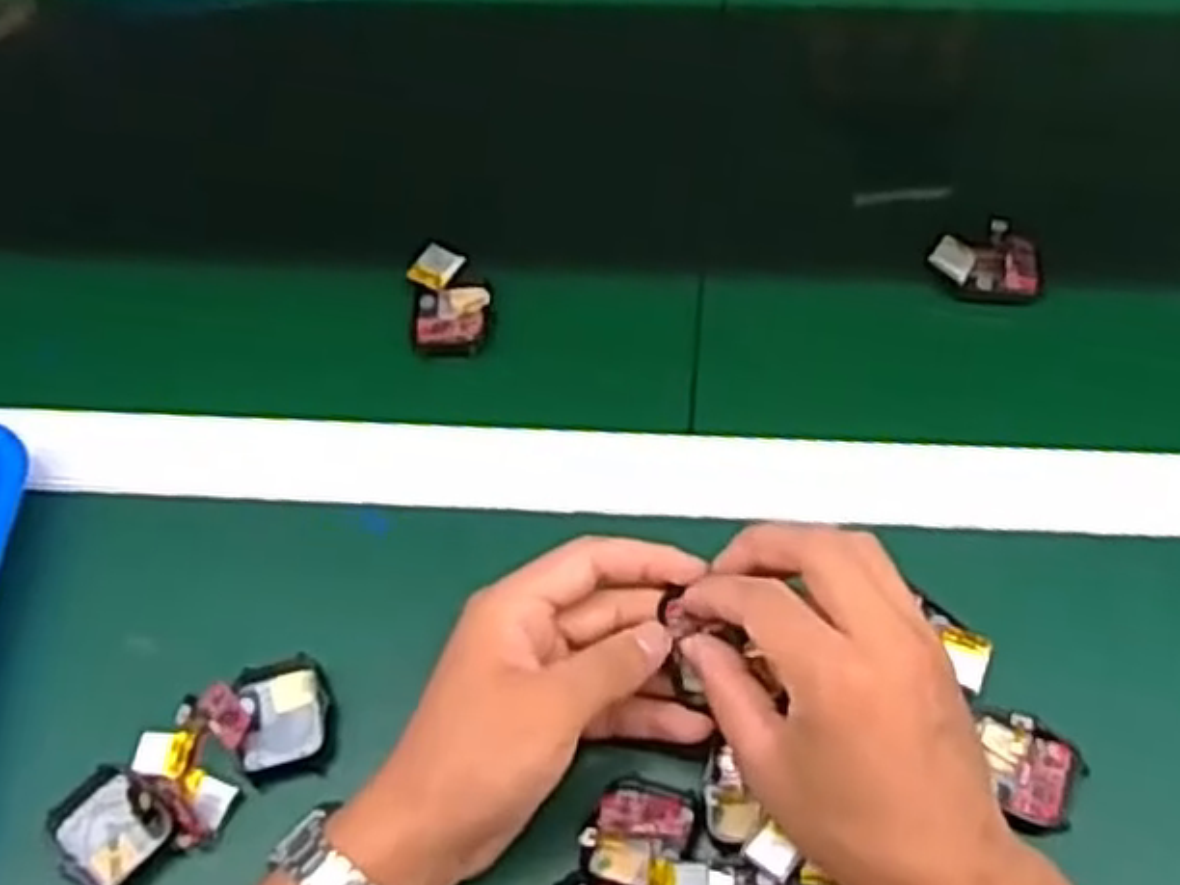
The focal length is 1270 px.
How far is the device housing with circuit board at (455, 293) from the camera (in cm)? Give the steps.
Endpoints: (438, 242), (438, 357)
Real size ~ 5.6 cm
Size in pixels = 357 - 242 = 115 px
Depth = focal length * real size / size in pixels = 1270 * 5.6 / 115 = 61.8 cm
